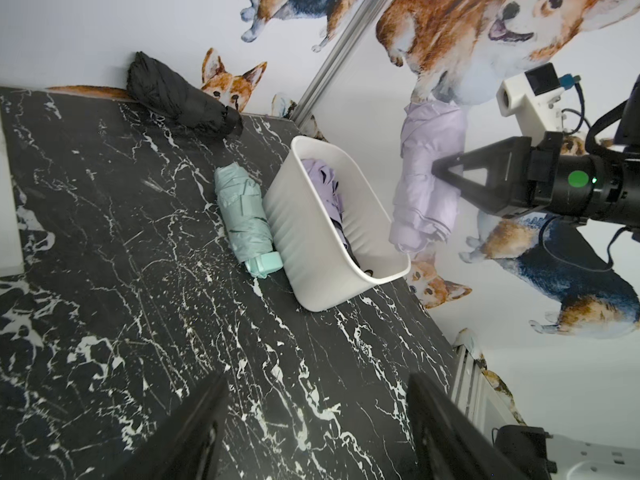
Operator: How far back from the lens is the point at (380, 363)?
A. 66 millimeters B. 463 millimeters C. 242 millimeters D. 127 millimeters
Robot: B
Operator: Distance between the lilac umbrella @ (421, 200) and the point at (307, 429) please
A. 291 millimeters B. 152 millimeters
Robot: A
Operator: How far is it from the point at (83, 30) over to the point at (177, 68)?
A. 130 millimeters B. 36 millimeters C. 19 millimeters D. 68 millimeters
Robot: A
